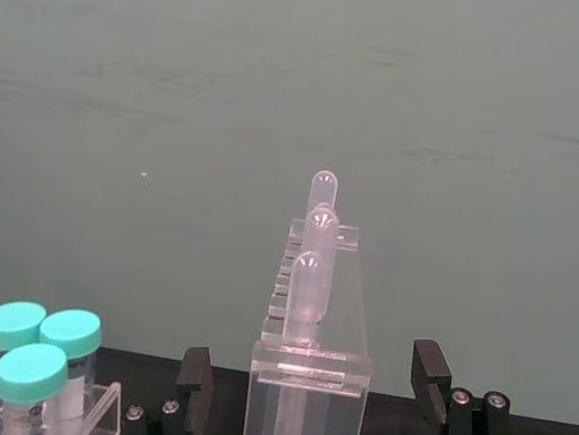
1. Tell me the distance from the viewpoint to pixel 7,336. Report lengths in millimeters.
~290 millimetres
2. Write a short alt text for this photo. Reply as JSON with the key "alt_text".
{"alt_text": "Plastic pipettes in a clear rack, with capped tubes to the left and a plain grey surface behind"}
3. Not the pixel distance, the real one: how far is the stand located at 311,300 from pixel 7,336, in millimeters?
~195 millimetres
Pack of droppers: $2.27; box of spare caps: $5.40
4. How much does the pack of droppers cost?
The pack of droppers costs $2.27.
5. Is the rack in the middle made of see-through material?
Yes, it's clear.
6. Is the stand located at 311,300 less than 100 millimetres from the camera? Yes or no?
no
7. Checking: how far is pixel 356,137 from my camera right now, in millimeters?
~749 millimetres
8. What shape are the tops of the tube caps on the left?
Round
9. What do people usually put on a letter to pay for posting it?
A postage stamp
